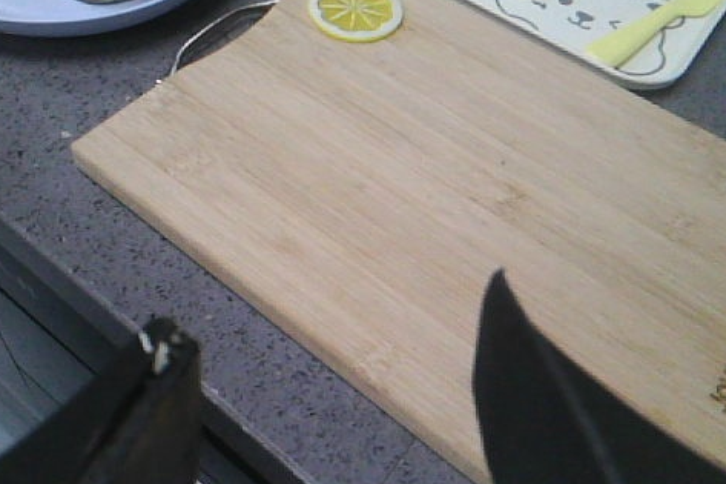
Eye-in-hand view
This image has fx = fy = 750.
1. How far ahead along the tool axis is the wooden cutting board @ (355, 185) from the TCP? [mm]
Still 250 mm.
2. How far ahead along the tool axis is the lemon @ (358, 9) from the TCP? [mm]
Still 362 mm.
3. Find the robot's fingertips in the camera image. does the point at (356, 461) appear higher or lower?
The point at (356, 461) is lower in the camera image.
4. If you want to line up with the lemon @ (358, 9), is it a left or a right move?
Right!
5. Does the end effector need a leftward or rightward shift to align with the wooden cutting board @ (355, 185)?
Right, no doubt.
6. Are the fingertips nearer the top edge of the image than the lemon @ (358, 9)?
No.
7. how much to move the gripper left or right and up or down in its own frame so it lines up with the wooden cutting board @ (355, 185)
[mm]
Move 14 mm to the right and 73 mm down.
